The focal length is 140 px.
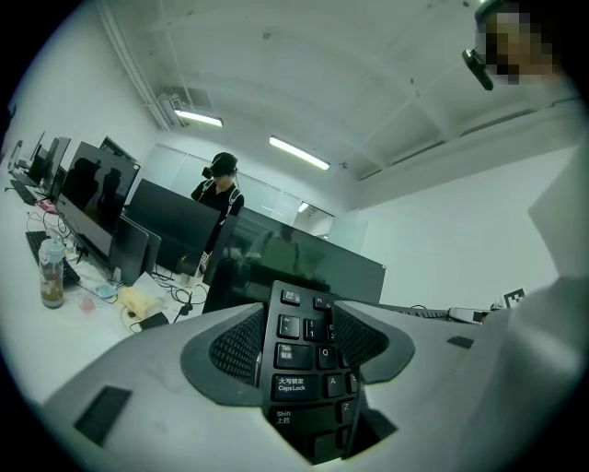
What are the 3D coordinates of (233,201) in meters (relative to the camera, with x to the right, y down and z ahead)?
(-0.515, -0.267, 1.064)

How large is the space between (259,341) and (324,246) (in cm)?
38.2

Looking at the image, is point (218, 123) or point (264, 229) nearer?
point (264, 229)

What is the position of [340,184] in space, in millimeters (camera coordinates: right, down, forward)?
(1124, -1237, 3290)

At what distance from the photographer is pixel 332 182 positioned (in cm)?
323.5

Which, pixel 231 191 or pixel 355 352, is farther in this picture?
pixel 231 191

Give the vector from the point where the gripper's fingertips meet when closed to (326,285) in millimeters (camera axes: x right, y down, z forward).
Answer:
(88, 110, 311)

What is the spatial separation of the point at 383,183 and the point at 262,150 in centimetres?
275.1

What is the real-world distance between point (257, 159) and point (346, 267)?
3.117 metres

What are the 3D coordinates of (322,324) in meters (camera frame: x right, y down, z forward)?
(0.021, 0.071, 0.096)

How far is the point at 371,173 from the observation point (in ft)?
10.090

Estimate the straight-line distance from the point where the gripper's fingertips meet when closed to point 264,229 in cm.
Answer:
30.3

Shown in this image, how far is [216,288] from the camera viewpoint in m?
0.320

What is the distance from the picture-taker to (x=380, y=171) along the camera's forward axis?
2.740 m

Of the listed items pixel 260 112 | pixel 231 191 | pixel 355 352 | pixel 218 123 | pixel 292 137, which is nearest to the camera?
pixel 355 352

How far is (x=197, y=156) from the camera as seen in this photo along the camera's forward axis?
247.9 cm

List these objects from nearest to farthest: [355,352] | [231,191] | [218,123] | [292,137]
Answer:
1. [355,352]
2. [231,191]
3. [218,123]
4. [292,137]

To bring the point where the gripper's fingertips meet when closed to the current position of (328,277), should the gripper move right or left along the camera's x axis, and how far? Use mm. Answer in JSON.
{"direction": "right", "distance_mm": 94}

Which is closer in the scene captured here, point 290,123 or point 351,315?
point 351,315

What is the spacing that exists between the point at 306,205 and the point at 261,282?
2.951m

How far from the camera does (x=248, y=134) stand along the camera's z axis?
2.723 metres

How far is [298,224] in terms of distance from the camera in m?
3.386

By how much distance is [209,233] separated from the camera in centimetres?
62.5

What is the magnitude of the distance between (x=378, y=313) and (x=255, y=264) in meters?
0.342

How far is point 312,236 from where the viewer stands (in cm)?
43.3

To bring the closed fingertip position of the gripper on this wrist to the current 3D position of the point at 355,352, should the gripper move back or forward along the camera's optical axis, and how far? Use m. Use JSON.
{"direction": "back", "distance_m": 0.049}

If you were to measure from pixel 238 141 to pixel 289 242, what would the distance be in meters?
3.374
